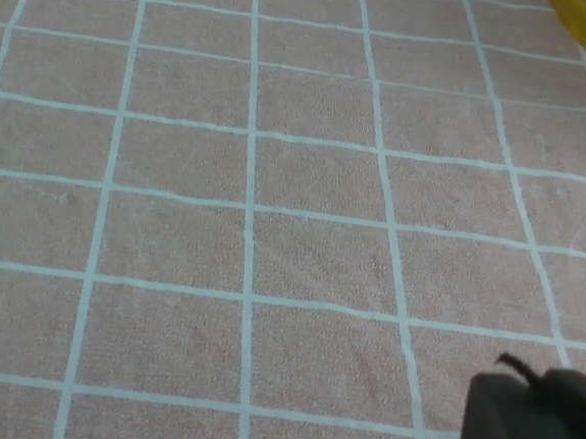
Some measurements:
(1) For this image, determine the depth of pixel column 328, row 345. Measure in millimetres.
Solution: 277mm
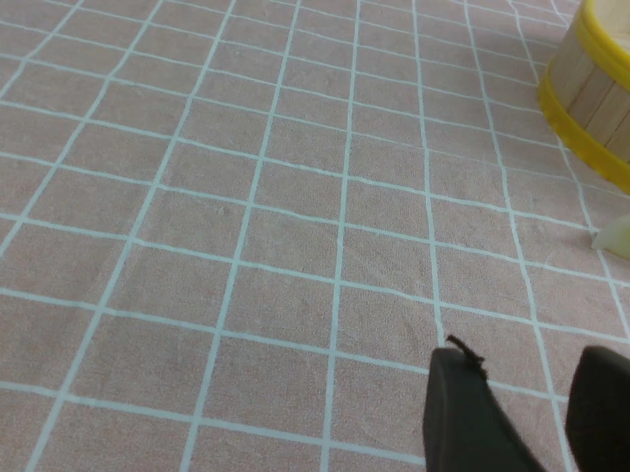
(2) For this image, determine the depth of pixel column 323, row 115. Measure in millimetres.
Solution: 382mm
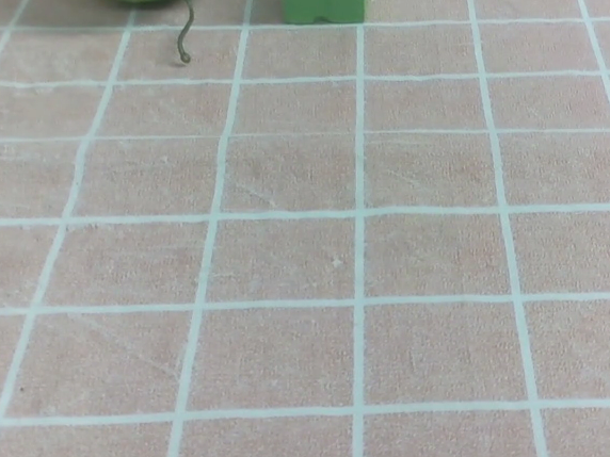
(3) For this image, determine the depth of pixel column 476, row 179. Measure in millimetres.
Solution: 334mm
